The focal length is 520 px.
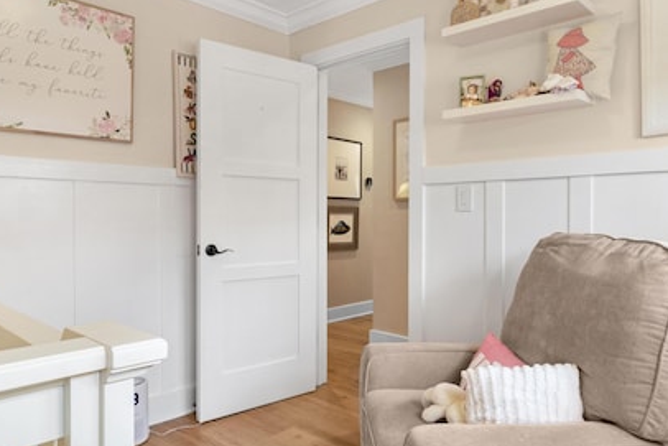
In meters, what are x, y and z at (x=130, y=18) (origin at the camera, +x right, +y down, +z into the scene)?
(-0.98, -0.98, 2.62)

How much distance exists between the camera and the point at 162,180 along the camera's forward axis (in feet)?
9.00

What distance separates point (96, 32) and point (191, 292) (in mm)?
1345

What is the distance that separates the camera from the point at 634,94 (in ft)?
6.43

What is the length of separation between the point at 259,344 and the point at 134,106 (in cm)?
140

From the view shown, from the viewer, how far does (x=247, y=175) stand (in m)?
2.85

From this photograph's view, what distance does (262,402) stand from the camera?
288cm

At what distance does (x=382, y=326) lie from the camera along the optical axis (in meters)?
4.04

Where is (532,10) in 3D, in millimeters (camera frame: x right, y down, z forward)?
(762, -810, 2040)

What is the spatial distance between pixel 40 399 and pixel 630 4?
2230 mm

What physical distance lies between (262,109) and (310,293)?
1107mm

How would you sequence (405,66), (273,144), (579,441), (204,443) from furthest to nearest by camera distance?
(405,66) > (273,144) > (204,443) > (579,441)

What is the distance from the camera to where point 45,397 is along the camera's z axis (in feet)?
2.18

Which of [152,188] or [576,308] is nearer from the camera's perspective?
[576,308]

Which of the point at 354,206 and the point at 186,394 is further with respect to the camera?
the point at 354,206

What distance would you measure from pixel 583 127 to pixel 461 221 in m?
0.65

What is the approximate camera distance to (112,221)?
256 cm

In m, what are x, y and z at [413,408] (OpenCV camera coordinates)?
(0.24, 0.56, 1.52)

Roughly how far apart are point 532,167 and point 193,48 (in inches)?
73.9

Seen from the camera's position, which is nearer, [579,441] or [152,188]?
[579,441]

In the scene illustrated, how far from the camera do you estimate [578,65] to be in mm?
2043

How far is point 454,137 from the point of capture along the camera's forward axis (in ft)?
8.25

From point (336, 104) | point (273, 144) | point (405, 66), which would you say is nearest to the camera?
point (273, 144)
